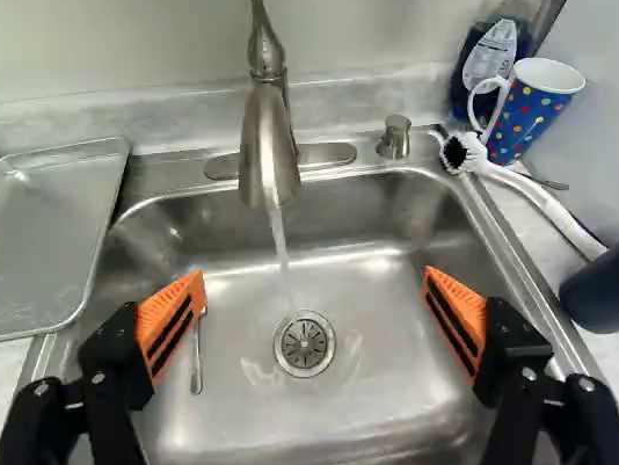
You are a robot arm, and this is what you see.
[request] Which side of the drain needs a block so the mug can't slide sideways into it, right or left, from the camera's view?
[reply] right
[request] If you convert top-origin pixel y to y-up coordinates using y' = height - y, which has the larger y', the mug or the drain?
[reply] the mug
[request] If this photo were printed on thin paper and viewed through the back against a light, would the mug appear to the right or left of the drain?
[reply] left
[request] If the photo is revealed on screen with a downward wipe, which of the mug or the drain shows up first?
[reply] the mug
